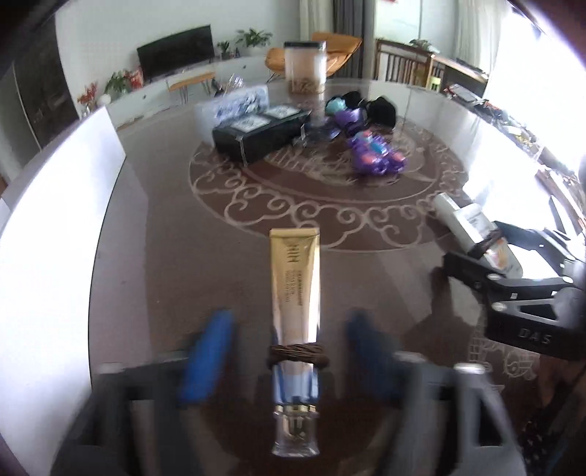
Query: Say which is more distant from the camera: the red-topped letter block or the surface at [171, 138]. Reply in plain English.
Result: I don't see a red-topped letter block.
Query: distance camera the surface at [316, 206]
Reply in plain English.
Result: From the viewpoint of this photo, the surface at [316, 206] is 17.7 cm away.
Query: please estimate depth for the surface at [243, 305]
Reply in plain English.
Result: In this image, the depth of the surface at [243, 305] is roughly 13.2 cm.
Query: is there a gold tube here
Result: yes
